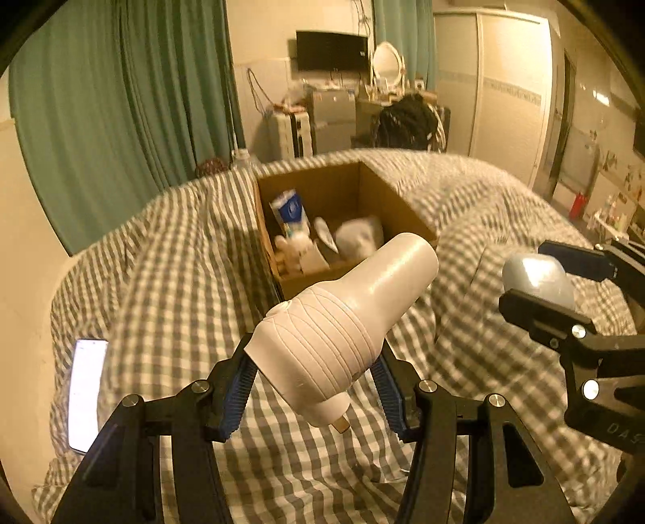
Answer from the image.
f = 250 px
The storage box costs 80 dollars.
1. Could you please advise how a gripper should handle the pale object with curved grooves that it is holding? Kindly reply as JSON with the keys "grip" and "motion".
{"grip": "firm but gentle", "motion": "slow and steady"}
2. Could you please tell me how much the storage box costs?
The storage box costs 80 dollars.
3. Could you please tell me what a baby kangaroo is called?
A joey
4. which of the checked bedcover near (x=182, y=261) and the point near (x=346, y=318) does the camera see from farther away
the checked bedcover
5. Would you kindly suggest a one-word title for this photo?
Tidying
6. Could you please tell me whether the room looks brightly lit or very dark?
Fairly brightly lit
